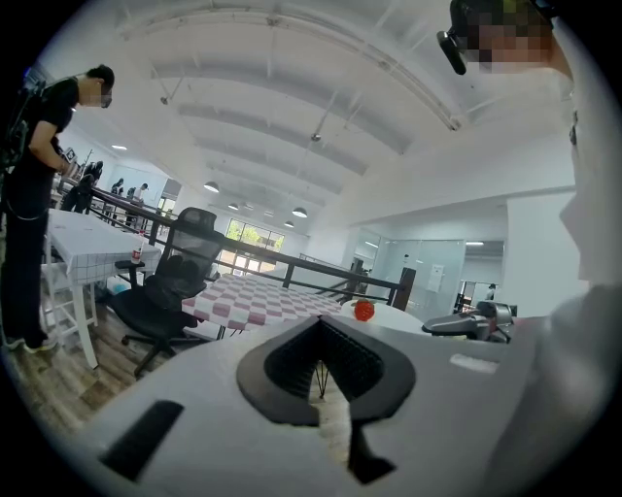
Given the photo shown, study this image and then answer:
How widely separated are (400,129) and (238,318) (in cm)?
391.7

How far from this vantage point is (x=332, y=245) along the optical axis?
5.36 meters

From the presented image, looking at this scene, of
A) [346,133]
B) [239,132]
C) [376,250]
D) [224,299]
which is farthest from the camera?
[376,250]

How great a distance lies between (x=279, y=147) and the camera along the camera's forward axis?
12.876 feet

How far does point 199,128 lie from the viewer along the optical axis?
127.26 inches

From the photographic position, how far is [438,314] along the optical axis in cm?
295.5

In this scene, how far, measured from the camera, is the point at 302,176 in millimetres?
4996

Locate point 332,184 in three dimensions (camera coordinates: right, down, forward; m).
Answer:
(0.700, -2.390, 5.299)

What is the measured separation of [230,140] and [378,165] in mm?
4705

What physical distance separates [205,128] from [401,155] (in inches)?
223.84

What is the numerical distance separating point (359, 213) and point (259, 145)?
147.71 inches

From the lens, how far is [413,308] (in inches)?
144.72

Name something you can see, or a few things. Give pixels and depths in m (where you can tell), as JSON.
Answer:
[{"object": "plate", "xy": [399, 316], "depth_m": 0.253}, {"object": "person", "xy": [39, 194]}]

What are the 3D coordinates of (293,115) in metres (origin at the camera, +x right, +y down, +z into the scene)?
(-0.479, -3.122, 2.776)

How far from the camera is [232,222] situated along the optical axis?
661.2 centimetres

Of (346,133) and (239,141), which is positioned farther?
(239,141)

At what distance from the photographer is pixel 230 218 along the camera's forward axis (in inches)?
258.45
